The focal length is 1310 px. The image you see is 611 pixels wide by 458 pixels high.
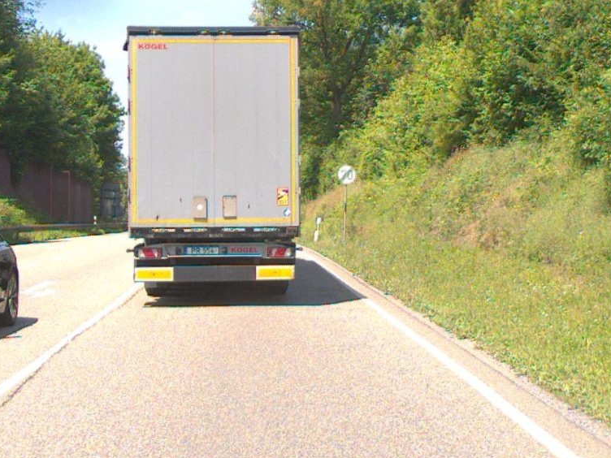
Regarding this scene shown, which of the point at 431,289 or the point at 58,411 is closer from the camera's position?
the point at 58,411

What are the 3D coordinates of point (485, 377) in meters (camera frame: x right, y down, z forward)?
(1.50, 1.18, 11.00)

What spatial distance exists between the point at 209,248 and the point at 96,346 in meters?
5.48

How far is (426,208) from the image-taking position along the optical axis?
3421cm

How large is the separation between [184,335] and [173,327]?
1.01 m

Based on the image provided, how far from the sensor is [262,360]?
12.5 meters

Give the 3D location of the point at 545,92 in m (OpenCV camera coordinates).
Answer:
(5.69, -3.08, 31.16)

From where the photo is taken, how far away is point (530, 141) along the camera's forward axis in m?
30.3

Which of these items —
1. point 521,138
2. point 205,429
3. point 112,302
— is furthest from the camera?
point 521,138

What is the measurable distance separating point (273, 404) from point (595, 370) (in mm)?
3045

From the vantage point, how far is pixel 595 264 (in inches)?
812

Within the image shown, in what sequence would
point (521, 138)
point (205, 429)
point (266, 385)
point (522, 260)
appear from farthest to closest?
point (521, 138) > point (522, 260) > point (266, 385) > point (205, 429)

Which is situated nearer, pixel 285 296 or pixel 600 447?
pixel 600 447

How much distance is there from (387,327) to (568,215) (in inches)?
339

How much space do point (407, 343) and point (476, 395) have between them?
3.63 m

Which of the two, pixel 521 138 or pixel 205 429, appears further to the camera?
pixel 521 138

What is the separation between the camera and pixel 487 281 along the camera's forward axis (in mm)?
22277

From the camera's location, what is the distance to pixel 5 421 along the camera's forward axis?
8879mm

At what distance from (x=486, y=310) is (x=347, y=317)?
1.90 meters

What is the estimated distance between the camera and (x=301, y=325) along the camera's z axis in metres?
16.0

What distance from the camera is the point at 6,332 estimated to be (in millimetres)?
15443

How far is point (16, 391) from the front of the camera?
34.3 ft

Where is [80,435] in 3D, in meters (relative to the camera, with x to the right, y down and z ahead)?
(-1.46, 1.27, 8.50)
